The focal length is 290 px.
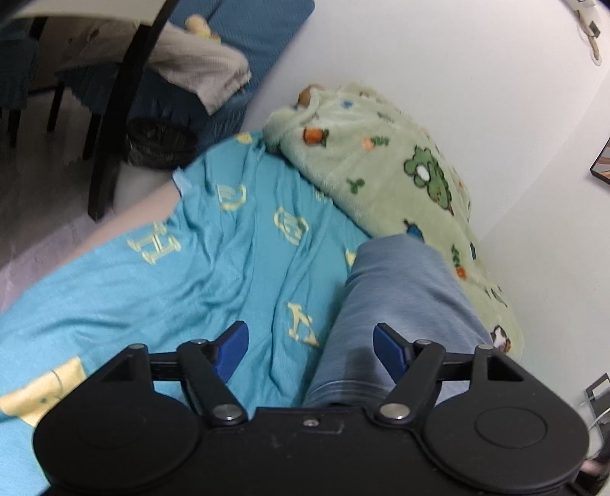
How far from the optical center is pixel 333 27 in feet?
2.672

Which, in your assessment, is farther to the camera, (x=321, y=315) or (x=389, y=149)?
(x=389, y=149)

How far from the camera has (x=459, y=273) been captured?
59.1 centimetres

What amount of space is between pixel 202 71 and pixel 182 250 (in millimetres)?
592

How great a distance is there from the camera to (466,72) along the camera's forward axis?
82.8 cm

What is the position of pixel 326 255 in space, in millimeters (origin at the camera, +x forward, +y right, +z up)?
(406, 21, 8)

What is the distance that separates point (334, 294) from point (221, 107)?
0.636 m

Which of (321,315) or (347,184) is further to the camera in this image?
(347,184)

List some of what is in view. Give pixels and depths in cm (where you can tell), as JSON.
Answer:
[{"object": "green fleece blanket", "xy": [385, 168], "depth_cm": 57.5}, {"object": "turquoise bedsheet", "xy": [214, 260], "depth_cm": 26.0}, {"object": "dark bin", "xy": [160, 143]}, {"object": "blue-covered chair", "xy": [229, 42]}, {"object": "black table leg", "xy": [118, 107], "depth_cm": 44.8}]

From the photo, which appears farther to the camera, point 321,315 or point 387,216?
point 387,216

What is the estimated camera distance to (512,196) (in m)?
1.065

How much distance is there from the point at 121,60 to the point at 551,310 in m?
1.527

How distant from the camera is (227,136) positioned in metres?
0.899

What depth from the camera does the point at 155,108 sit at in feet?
2.122

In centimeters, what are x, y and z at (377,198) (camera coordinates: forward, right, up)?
(55.0, 13.2, 12.6)

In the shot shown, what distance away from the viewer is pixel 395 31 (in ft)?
2.597

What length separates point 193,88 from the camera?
575 mm

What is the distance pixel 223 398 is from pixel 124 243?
0.747 feet
